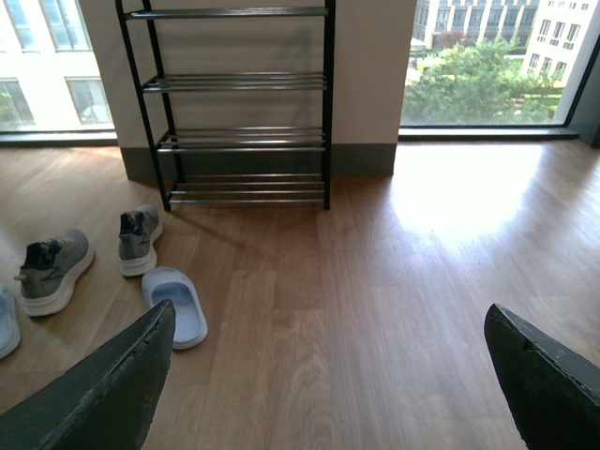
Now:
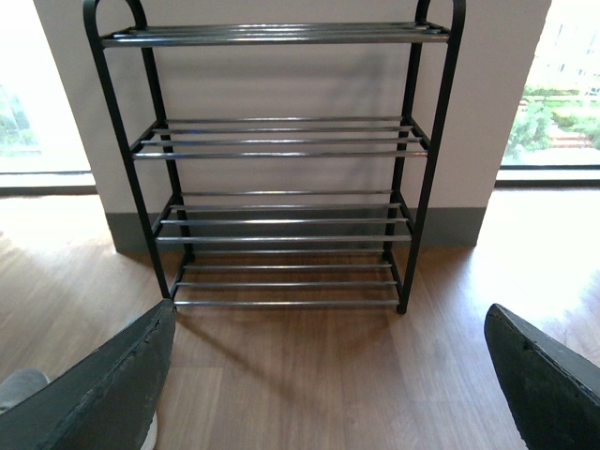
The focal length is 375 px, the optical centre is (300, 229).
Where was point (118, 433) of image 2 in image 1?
on the gripper
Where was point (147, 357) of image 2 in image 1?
on the gripper
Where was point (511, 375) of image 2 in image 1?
on the gripper
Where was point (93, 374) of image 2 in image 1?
on the gripper
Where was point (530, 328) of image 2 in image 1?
on the gripper
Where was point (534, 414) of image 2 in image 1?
on the gripper
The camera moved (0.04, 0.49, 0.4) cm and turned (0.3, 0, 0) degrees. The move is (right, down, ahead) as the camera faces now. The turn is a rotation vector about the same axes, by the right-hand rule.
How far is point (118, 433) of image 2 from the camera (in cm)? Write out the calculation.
In image 1: it moves with the camera, so can't triangulate
Estimated depth ≈ 7.4 cm
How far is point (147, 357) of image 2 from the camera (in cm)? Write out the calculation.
In image 1: it moves with the camera, so can't triangulate
Estimated depth ≈ 8.2 cm
